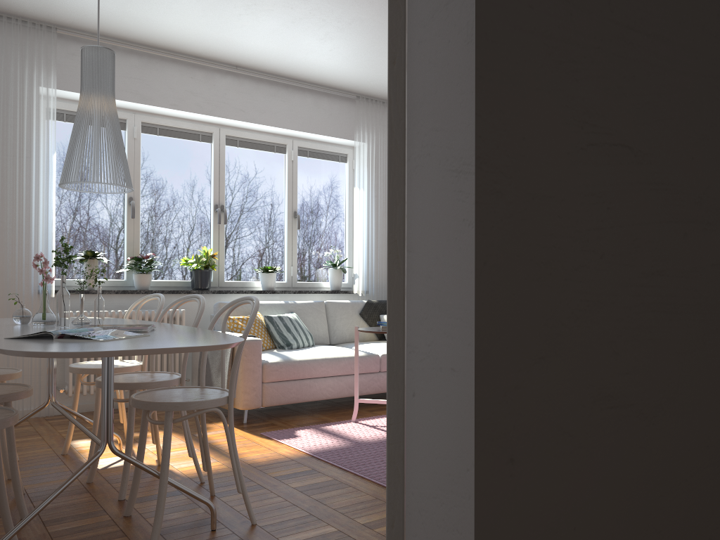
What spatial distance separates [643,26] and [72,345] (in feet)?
5.84

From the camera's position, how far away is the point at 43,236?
4558 mm

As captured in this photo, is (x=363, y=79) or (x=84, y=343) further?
(x=363, y=79)

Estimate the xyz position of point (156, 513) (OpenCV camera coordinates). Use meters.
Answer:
(-0.76, 0.87, 2.33)

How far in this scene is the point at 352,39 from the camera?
4.89 m

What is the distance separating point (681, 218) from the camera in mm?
809

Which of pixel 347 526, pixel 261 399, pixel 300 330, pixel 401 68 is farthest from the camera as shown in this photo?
pixel 300 330

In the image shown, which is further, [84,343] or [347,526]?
[347,526]

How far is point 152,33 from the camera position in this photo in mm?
4784

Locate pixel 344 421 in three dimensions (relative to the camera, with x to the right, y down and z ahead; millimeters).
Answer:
(-112, 998, 4426)

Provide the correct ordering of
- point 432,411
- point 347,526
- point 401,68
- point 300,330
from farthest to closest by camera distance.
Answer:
point 300,330
point 347,526
point 401,68
point 432,411

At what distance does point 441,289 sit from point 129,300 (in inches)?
188

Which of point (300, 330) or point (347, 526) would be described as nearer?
point (347, 526)

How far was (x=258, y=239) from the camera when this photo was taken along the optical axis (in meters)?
5.94

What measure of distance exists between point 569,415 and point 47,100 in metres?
4.88

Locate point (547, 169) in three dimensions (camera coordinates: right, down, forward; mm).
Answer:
(195, -117, 650)

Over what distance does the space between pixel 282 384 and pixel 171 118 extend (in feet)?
8.51

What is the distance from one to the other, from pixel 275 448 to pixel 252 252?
2590 mm

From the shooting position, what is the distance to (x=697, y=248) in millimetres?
833

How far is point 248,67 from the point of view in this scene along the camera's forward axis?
5.50 m

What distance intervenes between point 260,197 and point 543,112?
17.9ft

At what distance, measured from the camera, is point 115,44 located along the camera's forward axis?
16.0 ft

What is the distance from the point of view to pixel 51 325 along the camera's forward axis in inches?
115
